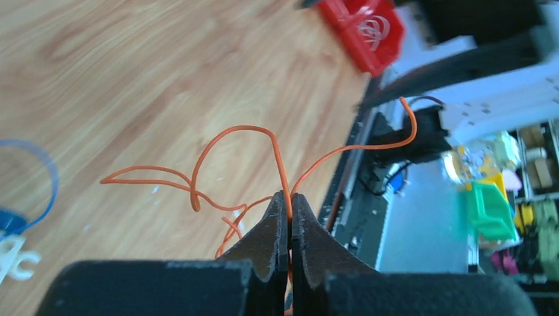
[request] Camera distance of point (58, 173)?
[reply] 11.1 inches.
[request] Camera distance of point (163, 54)?
[reply] 15.0 inches.
[request] Camera distance of point (472, 255)?
[reply] 35.0 inches.
[request] Camera distance of point (268, 39)?
[reply] 20.4 inches.
[request] Camera distance of point (210, 93)?
[reply] 16.3 inches.
[request] Camera distance of point (234, 8)?
[reply] 19.0 inches.
[request] Checking: how far is point (456, 130) from my camera right now?
[reply] 20.3 inches.
